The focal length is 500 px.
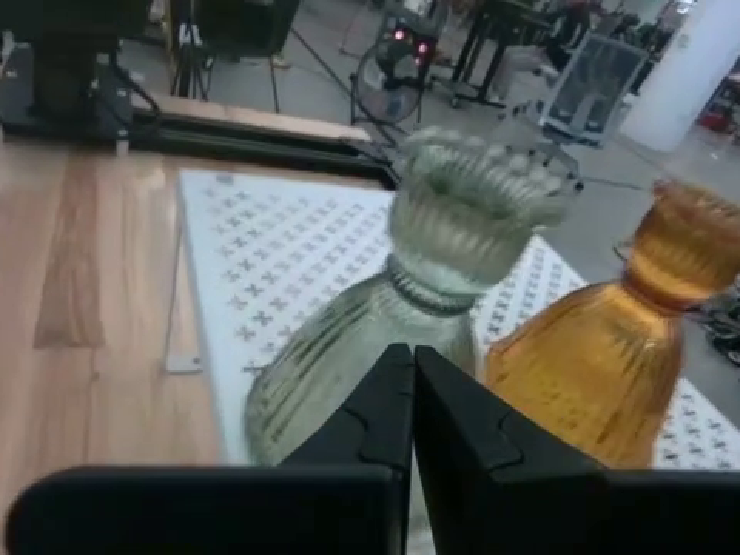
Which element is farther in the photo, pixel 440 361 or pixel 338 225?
pixel 338 225

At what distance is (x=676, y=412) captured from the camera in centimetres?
22.0

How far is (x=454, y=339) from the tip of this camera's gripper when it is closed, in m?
0.014

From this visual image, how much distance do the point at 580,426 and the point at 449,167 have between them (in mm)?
118

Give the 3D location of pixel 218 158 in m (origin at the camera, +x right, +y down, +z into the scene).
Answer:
(-0.173, -0.136, 0.572)

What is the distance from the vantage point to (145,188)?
18.83 inches

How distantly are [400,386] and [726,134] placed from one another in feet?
20.313

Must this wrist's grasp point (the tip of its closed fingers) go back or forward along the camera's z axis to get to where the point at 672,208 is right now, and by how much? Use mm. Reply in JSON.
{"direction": "forward", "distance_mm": 42}

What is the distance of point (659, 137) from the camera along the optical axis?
4863mm

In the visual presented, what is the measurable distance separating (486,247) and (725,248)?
0.096 m

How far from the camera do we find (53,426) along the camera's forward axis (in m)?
0.265

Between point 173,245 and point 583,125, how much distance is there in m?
3.983

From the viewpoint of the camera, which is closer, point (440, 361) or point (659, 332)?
point (440, 361)

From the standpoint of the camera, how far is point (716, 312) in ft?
9.261

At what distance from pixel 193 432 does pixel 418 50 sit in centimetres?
371.1

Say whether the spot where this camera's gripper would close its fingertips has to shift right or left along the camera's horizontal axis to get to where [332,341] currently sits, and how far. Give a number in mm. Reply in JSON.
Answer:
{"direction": "left", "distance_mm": 18}

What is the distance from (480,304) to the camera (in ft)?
0.776

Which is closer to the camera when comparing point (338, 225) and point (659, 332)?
point (659, 332)

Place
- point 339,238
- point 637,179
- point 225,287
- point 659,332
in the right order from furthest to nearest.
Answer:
point 637,179, point 339,238, point 225,287, point 659,332

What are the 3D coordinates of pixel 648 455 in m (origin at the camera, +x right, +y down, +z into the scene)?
(0.097, 0.062, 0.175)

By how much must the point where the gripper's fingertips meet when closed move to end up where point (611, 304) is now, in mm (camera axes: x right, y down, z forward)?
(73, -10, 64)

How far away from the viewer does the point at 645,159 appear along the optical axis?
189.32 inches

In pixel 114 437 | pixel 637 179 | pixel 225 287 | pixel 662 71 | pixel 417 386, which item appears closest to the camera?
pixel 417 386

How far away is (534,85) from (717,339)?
8.504 feet

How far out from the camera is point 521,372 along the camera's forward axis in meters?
0.183

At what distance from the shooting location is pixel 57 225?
39.7 cm

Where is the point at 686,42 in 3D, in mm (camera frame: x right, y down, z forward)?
(2815, -2089, 4498)
